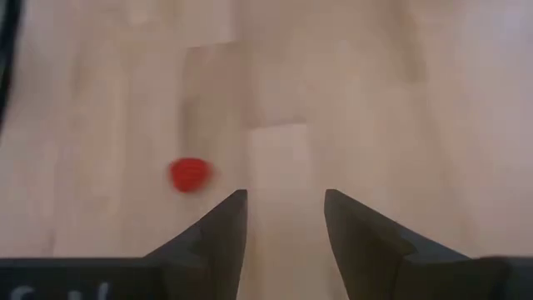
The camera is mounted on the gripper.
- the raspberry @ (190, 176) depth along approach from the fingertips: 0.063 m.
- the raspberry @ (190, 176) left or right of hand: Left.
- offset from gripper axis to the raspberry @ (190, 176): Left: 0.059 m / down: 0.021 m.
